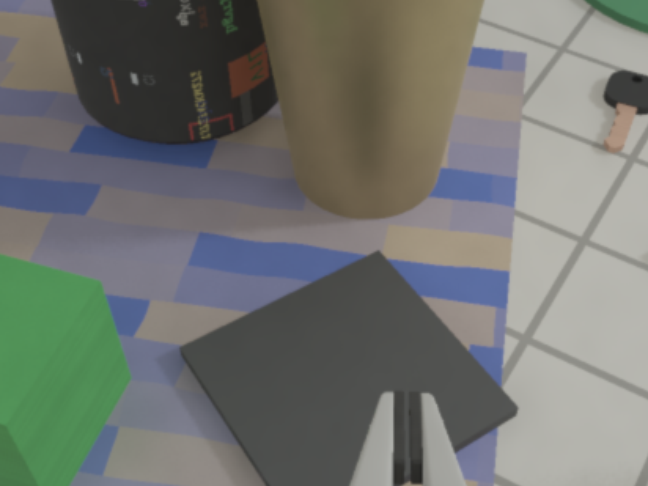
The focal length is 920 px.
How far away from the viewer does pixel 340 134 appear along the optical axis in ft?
0.848

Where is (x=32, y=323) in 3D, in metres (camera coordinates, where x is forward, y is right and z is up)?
(0.212, -0.066, -0.018)

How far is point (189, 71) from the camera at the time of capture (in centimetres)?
28.6

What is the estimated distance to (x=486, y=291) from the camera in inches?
10.56

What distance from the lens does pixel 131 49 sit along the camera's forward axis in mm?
280

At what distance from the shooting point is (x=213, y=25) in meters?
0.278

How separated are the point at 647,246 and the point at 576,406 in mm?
66

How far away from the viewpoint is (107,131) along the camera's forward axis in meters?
0.317

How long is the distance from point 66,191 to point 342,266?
0.092 meters

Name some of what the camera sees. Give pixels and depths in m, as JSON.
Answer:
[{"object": "cup", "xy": [370, 33], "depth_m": 0.227}, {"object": "can", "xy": [156, 13], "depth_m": 0.270}, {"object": "key", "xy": [628, 103], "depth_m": 0.320}, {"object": "tile", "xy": [332, 381], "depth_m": 0.243}]

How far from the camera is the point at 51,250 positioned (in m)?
0.282

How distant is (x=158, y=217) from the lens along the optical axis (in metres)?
0.290

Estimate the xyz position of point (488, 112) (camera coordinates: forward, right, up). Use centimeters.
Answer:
(32.2, 5.8, 4.6)
